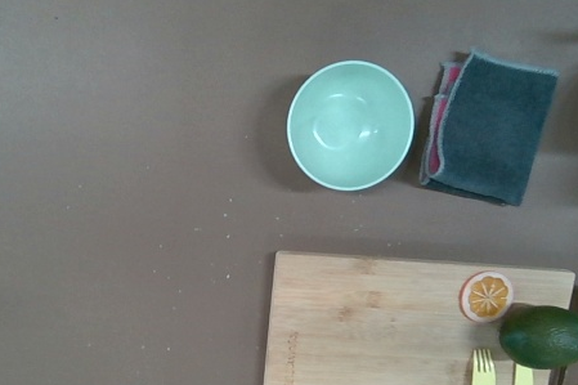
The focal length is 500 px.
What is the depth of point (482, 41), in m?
0.50
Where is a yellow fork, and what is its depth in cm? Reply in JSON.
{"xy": [482, 359], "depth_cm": 54.9}
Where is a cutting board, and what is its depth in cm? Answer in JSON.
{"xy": [372, 334], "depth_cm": 54.9}
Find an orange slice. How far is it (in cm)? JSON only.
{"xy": [487, 295], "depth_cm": 53.6}
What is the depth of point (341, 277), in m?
0.54
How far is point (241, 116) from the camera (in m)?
0.52
